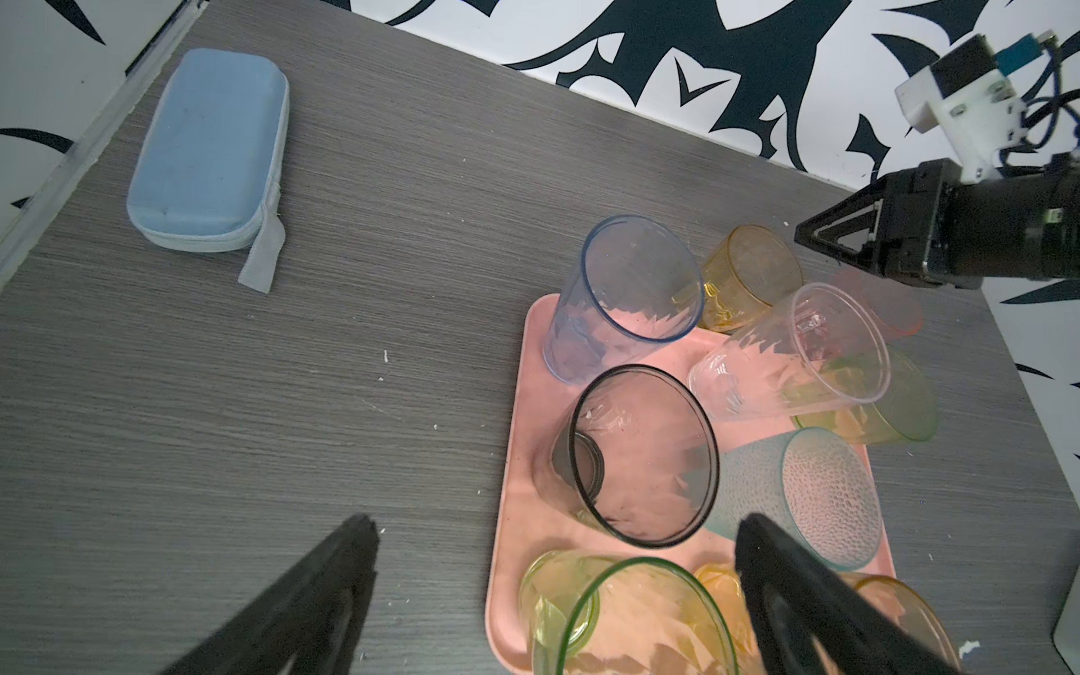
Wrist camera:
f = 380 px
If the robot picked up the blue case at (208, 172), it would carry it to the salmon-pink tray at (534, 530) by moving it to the right in the frame.
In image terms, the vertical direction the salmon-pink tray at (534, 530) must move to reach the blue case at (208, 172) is up.
